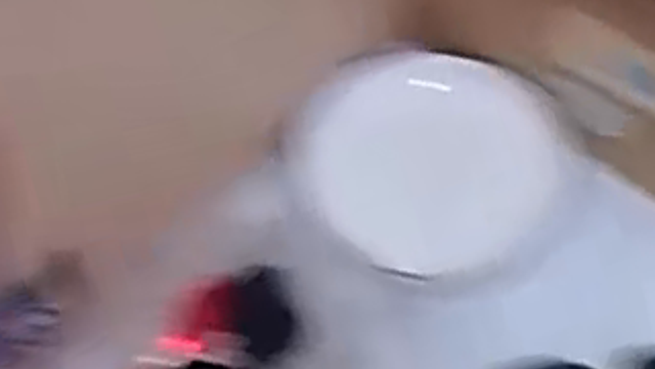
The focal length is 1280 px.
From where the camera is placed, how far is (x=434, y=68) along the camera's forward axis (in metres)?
0.847

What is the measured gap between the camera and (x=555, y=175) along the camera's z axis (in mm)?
803

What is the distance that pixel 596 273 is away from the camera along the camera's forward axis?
762 millimetres

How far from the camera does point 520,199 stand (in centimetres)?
78.9

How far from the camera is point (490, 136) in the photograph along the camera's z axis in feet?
2.683

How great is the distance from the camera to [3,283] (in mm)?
727

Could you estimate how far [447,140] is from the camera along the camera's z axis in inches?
32.10

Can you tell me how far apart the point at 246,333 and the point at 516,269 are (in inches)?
6.55

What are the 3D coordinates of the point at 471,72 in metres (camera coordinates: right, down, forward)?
(0.096, -0.074, 0.847)

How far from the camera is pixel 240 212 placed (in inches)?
28.15

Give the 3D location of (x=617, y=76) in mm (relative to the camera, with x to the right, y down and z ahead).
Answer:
(170, -63, 744)

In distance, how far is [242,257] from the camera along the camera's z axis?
0.726 meters

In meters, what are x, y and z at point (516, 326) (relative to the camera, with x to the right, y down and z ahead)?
(0.112, 0.084, 0.746)

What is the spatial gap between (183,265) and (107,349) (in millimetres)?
63
